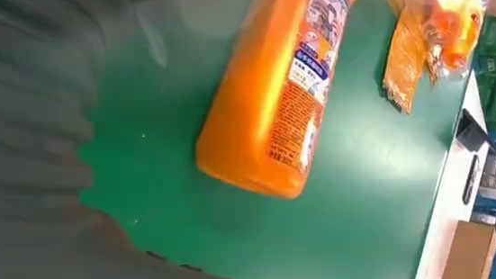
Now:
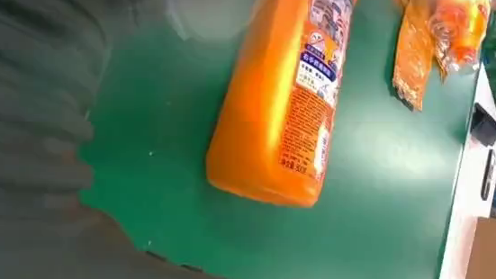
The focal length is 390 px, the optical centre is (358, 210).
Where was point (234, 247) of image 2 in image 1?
[217, 233]
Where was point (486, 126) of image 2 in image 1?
[472, 132]
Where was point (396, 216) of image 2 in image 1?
[377, 214]
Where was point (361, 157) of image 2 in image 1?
[347, 154]
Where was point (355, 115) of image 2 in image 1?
[343, 113]
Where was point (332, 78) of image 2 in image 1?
[323, 77]
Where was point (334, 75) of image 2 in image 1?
[325, 74]
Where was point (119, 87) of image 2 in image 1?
[116, 70]
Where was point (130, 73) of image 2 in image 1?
[129, 57]
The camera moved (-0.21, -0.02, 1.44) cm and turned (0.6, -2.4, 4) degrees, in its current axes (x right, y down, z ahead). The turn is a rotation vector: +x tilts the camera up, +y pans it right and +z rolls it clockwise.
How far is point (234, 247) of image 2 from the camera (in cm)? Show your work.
Same point in image 1: (217, 233)
Lens distortion: small
With the camera's turn undone = (217, 233) rotated by (-0.6, 2.4, -4) degrees = (237, 246)
Parallax in x = 237 - 234 = 3 px, too small to triangulate
Depth by eye ≈ 32.8 cm
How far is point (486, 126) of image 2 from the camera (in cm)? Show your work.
Same point in image 1: (472, 132)
Lens distortion: small
With the camera's turn undone = (472, 132) rotated by (-0.6, 2.4, -4) degrees = (484, 127)
Parallax in x = 484 - 486 = -2 px, too small to triangulate
Depth by eye ≈ 103.9 cm
